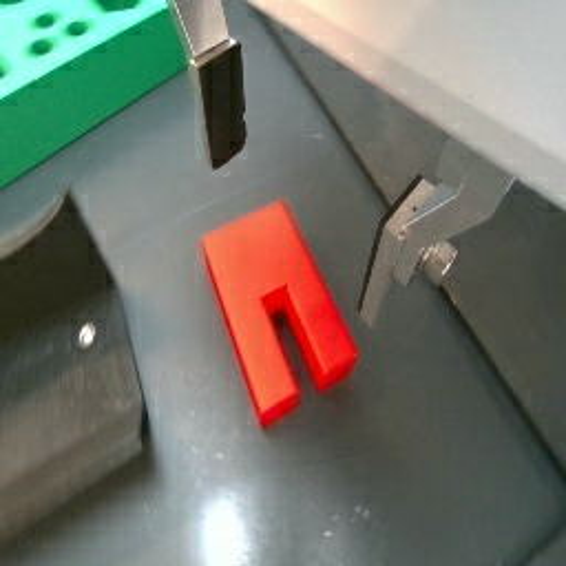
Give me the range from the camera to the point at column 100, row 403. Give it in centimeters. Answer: 20.4 cm
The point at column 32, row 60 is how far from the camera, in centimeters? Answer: 27.3 cm
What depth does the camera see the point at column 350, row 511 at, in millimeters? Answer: 188 mm
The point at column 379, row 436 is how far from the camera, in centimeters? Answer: 20.5 cm
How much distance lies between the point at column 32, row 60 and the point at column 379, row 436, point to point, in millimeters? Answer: 333 mm
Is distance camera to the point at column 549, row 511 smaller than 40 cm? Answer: yes
